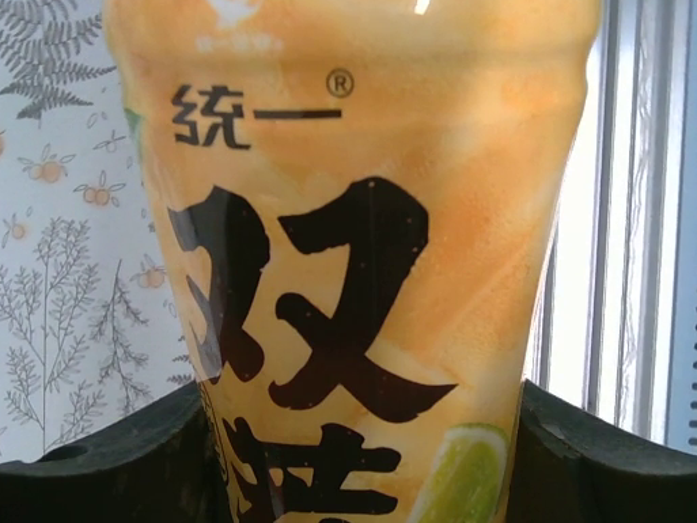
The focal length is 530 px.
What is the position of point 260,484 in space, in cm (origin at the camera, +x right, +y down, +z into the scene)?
(-1.3, 3.2, 7.5)

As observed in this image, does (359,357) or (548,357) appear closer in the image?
(359,357)

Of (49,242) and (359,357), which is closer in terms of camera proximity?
(359,357)

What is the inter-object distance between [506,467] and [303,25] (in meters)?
0.074

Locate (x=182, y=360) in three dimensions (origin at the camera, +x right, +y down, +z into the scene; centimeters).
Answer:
(-10.1, 6.1, 32.5)

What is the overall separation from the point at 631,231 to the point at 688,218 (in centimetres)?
3.4

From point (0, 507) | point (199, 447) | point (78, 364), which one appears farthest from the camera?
point (78, 364)

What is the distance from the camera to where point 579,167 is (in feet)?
1.028

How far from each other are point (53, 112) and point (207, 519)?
0.330 meters

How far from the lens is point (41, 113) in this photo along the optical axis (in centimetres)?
34.1

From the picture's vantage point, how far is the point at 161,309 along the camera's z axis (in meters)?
0.328

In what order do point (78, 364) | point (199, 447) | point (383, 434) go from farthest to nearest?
point (78, 364)
point (199, 447)
point (383, 434)

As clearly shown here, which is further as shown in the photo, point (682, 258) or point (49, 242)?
point (49, 242)

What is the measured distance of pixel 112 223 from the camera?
1.094ft

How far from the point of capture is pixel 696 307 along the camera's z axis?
0.303 meters

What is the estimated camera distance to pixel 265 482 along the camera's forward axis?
7.4 cm

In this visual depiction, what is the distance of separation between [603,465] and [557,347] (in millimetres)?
264

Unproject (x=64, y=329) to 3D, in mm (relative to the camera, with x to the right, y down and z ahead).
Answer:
(-177, 42, 332)

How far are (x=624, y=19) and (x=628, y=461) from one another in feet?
1.069

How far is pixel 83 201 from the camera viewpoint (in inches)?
13.23

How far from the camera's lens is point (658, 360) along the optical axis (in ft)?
0.995

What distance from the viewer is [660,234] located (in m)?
0.307

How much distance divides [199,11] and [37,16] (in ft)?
1.197
